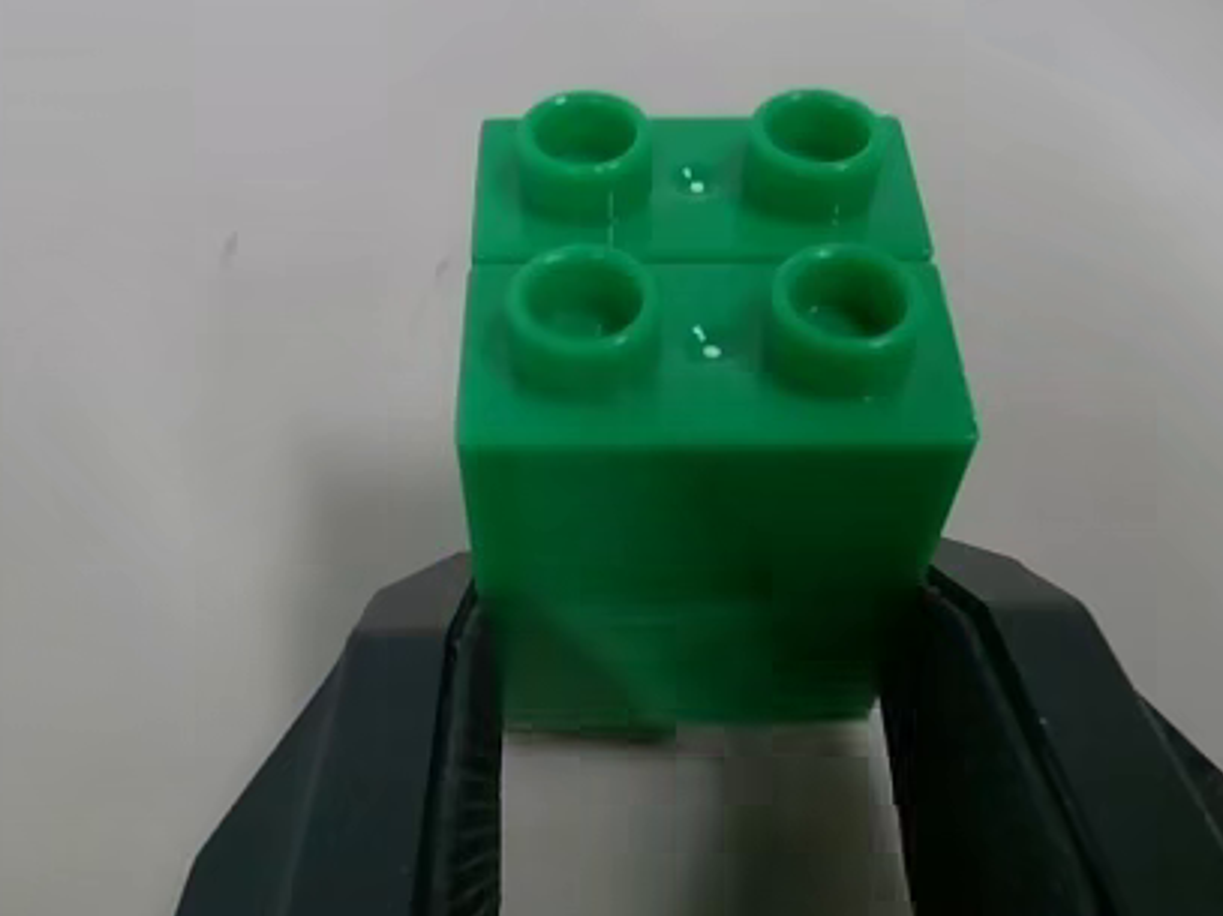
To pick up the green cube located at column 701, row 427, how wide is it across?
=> Approx. 1.3 inches
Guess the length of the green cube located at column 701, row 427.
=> Approx. 2.0 inches
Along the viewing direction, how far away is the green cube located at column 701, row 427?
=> Approx. 3.0 inches
